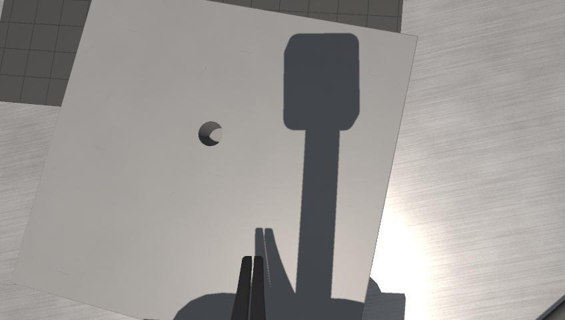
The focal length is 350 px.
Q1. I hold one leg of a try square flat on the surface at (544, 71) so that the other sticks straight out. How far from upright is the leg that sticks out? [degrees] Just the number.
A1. 0

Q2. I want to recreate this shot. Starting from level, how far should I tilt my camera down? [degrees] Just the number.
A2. 82

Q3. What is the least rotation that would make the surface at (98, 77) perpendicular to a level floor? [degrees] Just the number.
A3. 90

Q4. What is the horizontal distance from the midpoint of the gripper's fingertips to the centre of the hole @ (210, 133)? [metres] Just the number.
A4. 0.06

